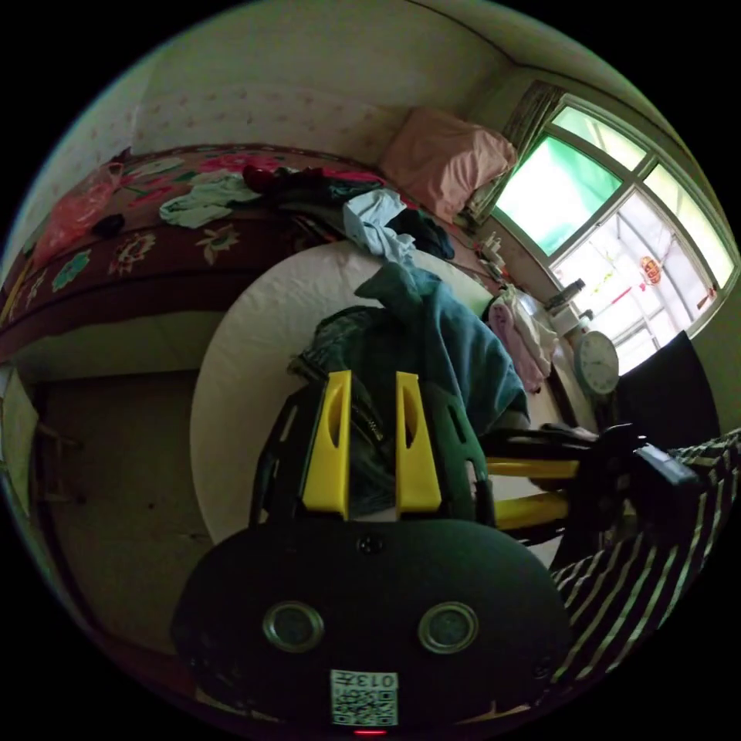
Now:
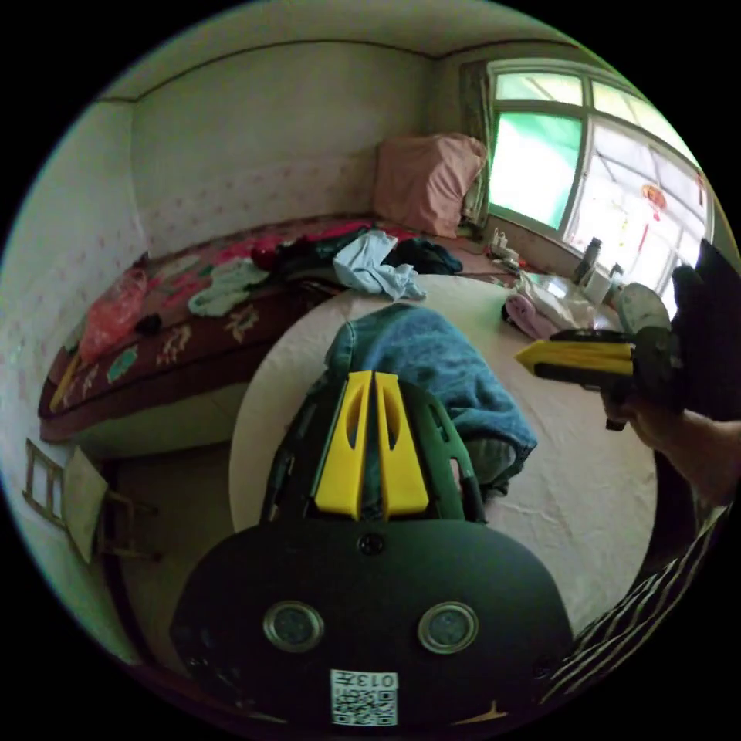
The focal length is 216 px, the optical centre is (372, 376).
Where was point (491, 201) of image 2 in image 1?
[497, 204]
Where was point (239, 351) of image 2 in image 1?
[206, 275]
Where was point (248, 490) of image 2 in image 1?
[215, 451]
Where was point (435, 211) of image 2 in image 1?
[443, 191]
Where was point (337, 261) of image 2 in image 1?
[349, 208]
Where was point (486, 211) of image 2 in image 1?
[489, 211]
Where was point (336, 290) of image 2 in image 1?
[333, 237]
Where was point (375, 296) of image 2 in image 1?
[374, 256]
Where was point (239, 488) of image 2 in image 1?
[204, 448]
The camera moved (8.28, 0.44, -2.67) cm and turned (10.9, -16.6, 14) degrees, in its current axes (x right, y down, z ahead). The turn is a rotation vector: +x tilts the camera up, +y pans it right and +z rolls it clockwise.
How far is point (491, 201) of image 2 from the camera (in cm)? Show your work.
Match in image 1: (497, 204)
Lens distortion: too large to triangulate
Estimated depth ~ 130.9 cm
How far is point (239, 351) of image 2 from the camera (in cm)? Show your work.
Match in image 1: (206, 275)
Lens distortion: too large to triangulate
Estimated depth ~ 54.4 cm
